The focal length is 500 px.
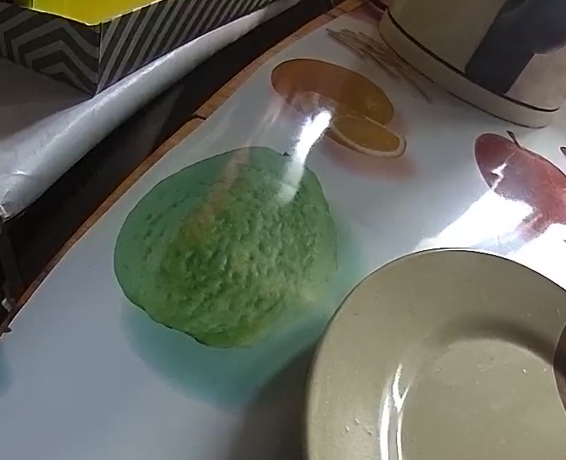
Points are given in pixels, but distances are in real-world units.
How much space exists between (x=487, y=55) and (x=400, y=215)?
14.3 cm

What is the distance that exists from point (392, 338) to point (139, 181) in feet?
0.353

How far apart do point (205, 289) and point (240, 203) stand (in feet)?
0.131

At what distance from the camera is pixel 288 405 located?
0.448 feet

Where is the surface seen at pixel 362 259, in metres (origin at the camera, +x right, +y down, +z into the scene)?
(0.029, 0.011, 0.180)

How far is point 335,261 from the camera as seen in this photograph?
0.176 m

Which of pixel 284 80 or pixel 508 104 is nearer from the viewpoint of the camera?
pixel 284 80

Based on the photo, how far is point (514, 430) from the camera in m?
0.139

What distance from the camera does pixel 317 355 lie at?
129 millimetres

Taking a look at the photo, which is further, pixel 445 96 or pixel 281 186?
pixel 445 96

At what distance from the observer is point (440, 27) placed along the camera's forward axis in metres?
0.282

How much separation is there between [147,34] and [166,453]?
0.187m

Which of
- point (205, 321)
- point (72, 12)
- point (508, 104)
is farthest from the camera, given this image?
point (508, 104)

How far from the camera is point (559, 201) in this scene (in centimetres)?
25.4

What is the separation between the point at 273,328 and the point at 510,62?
0.740 ft

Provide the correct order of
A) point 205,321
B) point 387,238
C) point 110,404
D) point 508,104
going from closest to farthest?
1. point 110,404
2. point 205,321
3. point 387,238
4. point 508,104

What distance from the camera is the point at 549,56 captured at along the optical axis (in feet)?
0.860

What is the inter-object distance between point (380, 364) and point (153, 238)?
0.279 ft

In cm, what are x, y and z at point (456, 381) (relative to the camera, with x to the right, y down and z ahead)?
(5.5, 4.7, 14.5)

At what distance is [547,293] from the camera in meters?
0.169

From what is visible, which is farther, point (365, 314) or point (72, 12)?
point (72, 12)

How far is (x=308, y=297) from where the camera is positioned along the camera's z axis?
163 mm

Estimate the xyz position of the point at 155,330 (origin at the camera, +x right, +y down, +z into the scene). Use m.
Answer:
(-0.038, 0.028, 0.142)
